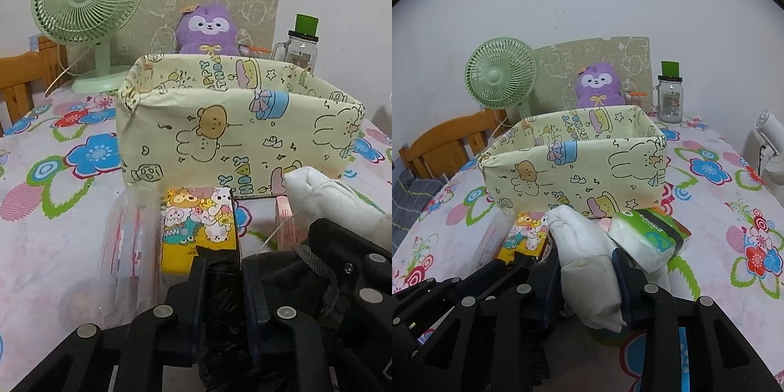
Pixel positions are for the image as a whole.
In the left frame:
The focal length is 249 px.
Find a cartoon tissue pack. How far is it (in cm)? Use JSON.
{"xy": [197, 229], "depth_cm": 16.0}
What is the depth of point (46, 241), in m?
0.164
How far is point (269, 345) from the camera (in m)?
0.065
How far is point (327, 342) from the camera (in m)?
0.061
